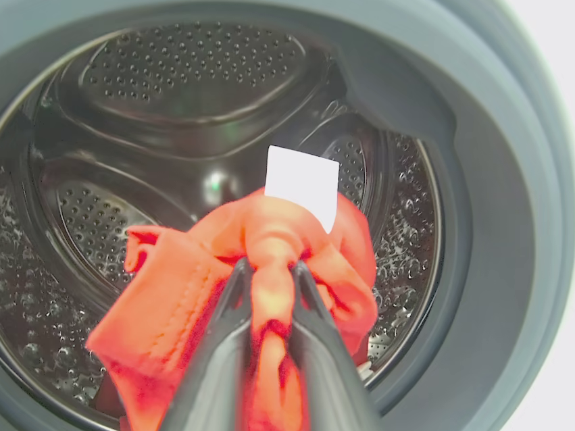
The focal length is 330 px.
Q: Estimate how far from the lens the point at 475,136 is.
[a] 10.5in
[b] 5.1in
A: [b] 5.1in
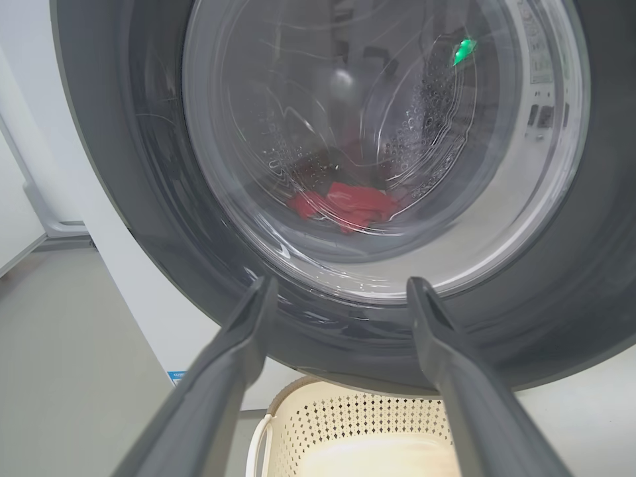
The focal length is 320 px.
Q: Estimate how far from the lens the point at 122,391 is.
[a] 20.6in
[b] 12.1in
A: [a] 20.6in
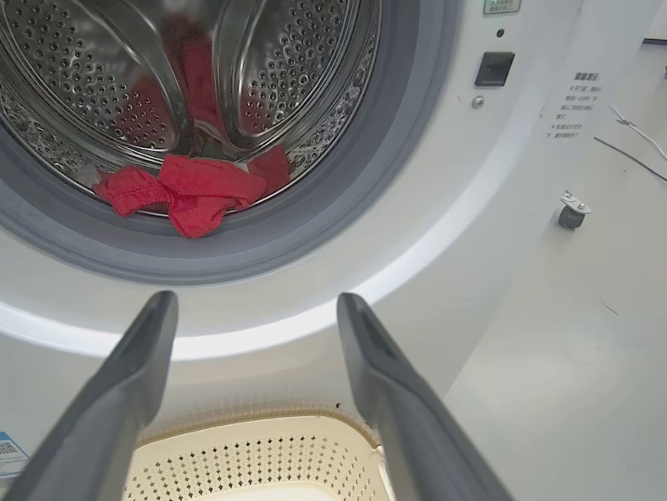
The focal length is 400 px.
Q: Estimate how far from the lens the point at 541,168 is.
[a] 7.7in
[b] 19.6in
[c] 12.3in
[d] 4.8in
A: [c] 12.3in
